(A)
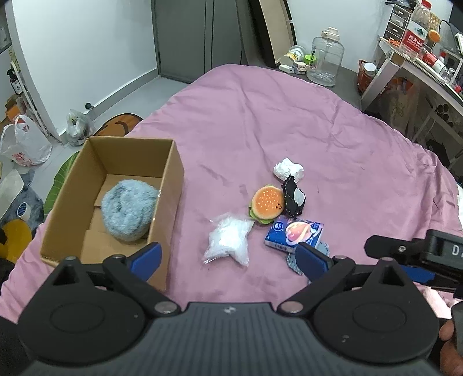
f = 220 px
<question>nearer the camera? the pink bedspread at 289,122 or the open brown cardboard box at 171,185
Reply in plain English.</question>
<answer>The nearer one is the open brown cardboard box.</answer>
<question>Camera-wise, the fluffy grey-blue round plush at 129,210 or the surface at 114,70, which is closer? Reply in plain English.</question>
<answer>The fluffy grey-blue round plush at 129,210 is nearer.</answer>
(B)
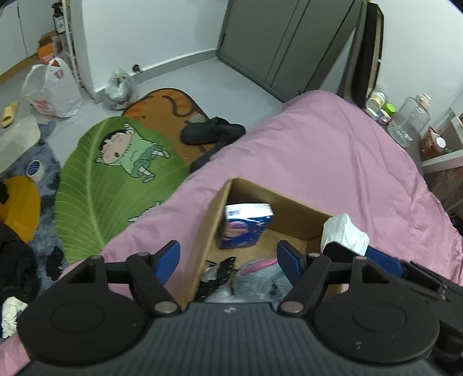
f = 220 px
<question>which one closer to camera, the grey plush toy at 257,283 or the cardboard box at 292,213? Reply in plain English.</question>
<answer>The grey plush toy is the nearer one.</answer>
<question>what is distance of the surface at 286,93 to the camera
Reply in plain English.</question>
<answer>About 1194 mm from the camera.</answer>
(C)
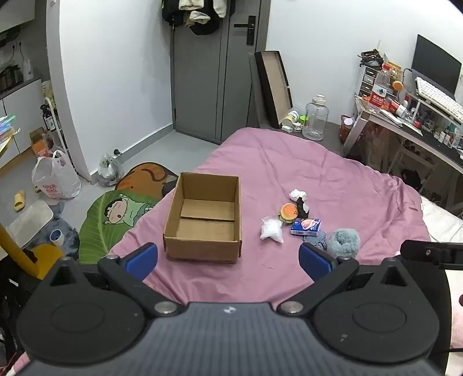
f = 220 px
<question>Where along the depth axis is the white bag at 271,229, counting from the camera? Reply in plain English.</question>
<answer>Approximately 501 mm.</answer>
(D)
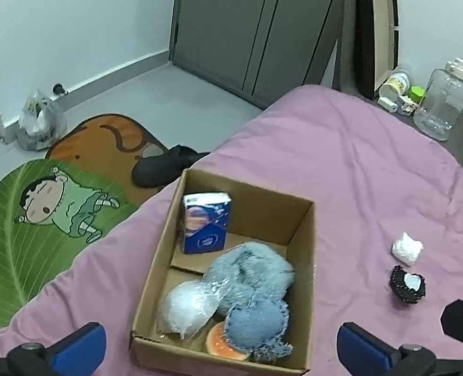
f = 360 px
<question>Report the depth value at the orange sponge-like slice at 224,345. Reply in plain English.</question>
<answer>It's 313 mm away.</answer>
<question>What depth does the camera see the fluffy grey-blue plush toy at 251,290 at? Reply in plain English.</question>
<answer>The fluffy grey-blue plush toy at 251,290 sits about 336 mm away.</answer>
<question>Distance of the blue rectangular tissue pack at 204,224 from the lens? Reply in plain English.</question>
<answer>The camera is 388 mm from the blue rectangular tissue pack at 204,224.</answer>
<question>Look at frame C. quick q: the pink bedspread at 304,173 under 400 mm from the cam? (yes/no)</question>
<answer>no</answer>
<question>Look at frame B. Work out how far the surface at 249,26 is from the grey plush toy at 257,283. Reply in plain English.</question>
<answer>Looks like 1394 mm.</answer>
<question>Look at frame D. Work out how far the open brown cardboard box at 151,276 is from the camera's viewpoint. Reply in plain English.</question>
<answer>Estimated at 300 mm.</answer>
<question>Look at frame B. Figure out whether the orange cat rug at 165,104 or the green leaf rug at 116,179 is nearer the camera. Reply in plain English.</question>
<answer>The green leaf rug is nearer the lens.</answer>
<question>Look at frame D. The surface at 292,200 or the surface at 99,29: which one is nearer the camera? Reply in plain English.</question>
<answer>Going with the surface at 292,200.</answer>
